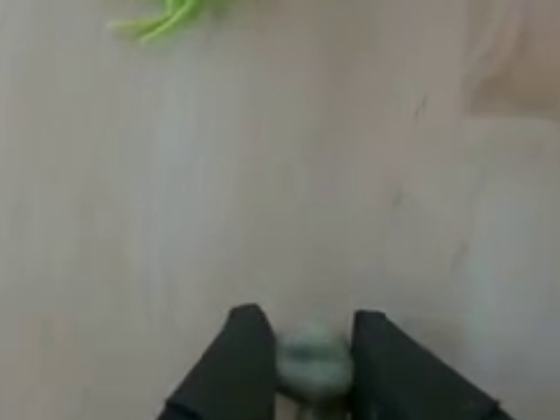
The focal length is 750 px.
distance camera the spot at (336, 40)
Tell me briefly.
Approximately 4.9 inches.
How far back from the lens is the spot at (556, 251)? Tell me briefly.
Looks like 4.5 inches.
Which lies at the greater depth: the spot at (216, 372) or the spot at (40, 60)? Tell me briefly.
The spot at (40, 60) is deeper.
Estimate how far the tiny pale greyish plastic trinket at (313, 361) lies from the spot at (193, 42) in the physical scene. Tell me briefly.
It's about 2.3 inches.
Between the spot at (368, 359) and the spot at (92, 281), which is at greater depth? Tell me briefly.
The farther one is the spot at (92, 281).
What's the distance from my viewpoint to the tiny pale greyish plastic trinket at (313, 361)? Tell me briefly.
Looks like 4.3 inches.
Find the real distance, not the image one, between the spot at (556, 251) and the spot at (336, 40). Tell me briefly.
1.9 inches
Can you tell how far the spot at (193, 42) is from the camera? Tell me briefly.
The depth is 5.0 inches.
